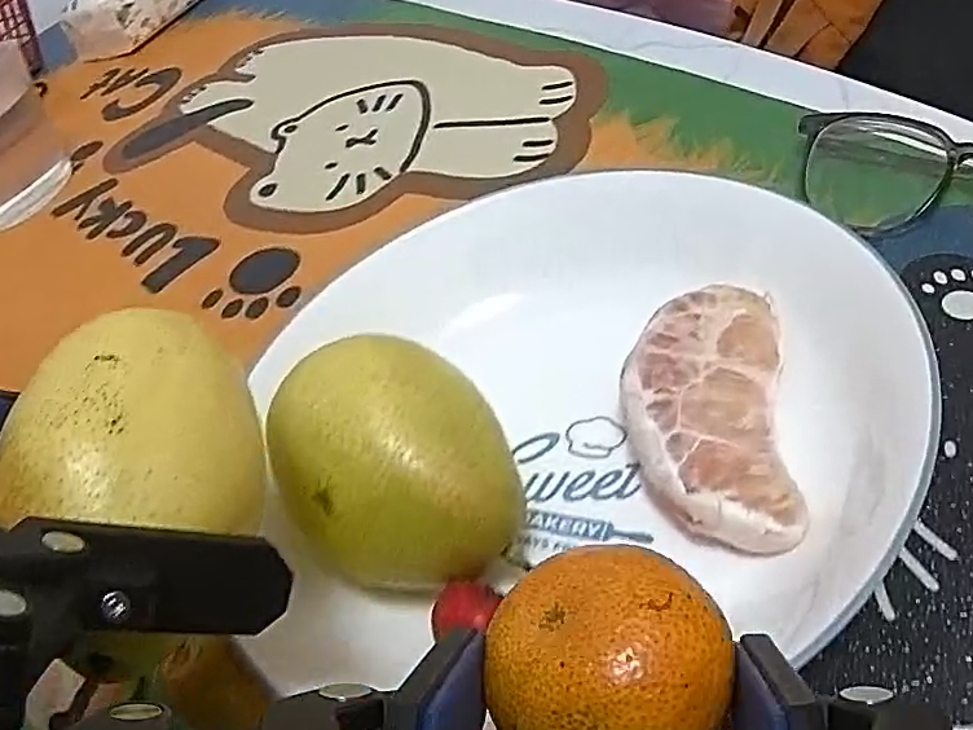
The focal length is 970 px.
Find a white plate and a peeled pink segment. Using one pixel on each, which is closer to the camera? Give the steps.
White plate: pixel (537, 285), depth ~ 32.0 cm
Peeled pink segment: pixel (703, 366), depth ~ 27.3 cm
Comparison: 27.3 < 32.0
Answer: peeled pink segment
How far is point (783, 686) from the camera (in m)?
0.114
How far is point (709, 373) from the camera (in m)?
0.271
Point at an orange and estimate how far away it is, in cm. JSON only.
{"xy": [610, 652], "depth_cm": 12.9}
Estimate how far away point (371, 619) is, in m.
0.257
